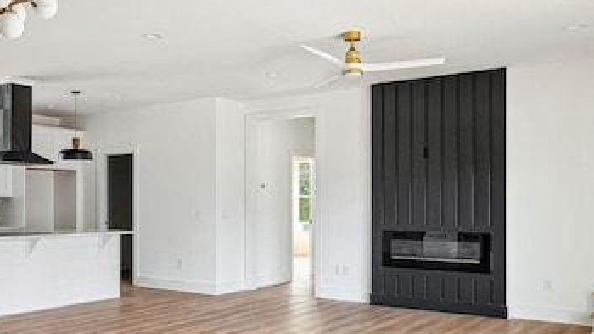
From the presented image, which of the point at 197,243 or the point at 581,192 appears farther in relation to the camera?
the point at 197,243

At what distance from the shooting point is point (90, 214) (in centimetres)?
970

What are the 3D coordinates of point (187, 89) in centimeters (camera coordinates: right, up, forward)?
(-134, 95, 786)

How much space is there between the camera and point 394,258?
769cm

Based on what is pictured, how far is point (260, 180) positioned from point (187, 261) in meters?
1.54

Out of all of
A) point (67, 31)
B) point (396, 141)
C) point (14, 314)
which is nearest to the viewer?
point (67, 31)

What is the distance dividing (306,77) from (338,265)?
239 cm

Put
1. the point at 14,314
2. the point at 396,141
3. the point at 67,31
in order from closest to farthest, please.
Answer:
the point at 67,31
the point at 14,314
the point at 396,141

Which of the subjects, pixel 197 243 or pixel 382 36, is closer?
pixel 382 36

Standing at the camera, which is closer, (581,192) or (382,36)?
(382,36)

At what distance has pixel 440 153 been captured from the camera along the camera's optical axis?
7448 mm

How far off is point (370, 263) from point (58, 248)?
3674mm

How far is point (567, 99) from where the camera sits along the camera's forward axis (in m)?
6.92

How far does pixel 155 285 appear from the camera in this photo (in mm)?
8995

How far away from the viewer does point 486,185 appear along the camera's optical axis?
720 cm

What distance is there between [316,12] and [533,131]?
129 inches

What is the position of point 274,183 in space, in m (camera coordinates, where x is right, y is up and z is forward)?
(-0.35, -0.25, 9.49)

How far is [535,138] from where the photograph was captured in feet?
23.1

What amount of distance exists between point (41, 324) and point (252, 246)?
350 cm

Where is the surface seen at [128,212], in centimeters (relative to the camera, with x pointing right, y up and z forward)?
(-288, -78, 1081)

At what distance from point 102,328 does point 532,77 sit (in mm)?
4991

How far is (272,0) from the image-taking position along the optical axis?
14.8 ft

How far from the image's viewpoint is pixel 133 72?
6765 mm
